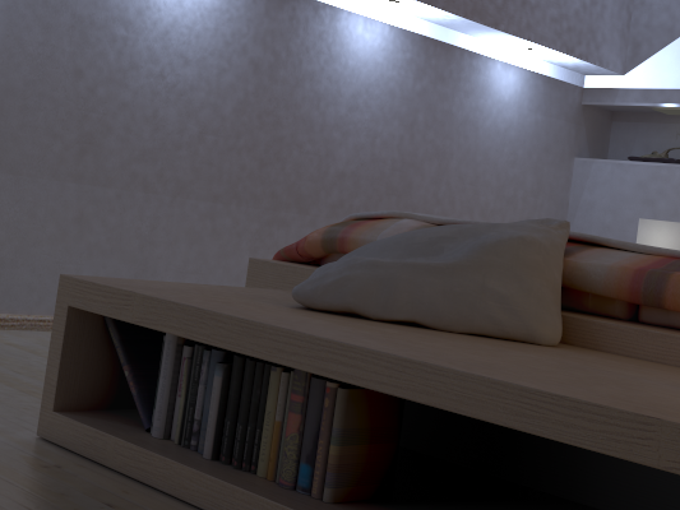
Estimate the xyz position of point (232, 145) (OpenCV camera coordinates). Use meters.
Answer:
(-0.39, -0.40, 4.11)

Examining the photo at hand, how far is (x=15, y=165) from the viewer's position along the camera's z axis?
351 centimetres

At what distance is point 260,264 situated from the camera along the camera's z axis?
2.70m

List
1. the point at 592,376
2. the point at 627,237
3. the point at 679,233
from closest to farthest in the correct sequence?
the point at 592,376 < the point at 679,233 < the point at 627,237

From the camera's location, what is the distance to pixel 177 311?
186 cm

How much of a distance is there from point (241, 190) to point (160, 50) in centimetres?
62

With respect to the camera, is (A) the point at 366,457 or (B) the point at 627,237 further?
(B) the point at 627,237

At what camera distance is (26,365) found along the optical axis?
292 centimetres

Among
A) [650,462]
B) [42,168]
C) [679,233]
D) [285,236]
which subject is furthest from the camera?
[679,233]

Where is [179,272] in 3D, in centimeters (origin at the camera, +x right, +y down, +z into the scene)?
(-57, 6, 401)

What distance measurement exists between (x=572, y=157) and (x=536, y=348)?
388 cm

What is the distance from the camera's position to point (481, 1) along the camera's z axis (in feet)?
15.3

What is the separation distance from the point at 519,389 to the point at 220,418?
0.66 meters

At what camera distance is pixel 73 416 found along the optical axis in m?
2.08

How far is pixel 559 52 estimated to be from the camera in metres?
5.11

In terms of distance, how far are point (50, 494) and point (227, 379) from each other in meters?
0.33

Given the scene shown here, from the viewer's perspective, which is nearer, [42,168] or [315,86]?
[42,168]

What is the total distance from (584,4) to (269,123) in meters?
1.84

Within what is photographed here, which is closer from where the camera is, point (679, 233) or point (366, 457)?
point (366, 457)

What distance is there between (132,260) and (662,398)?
2660 mm

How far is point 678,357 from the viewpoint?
1937 mm

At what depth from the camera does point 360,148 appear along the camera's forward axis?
15.0 ft

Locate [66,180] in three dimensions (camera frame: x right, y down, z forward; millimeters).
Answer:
(-881, -242, 3641)
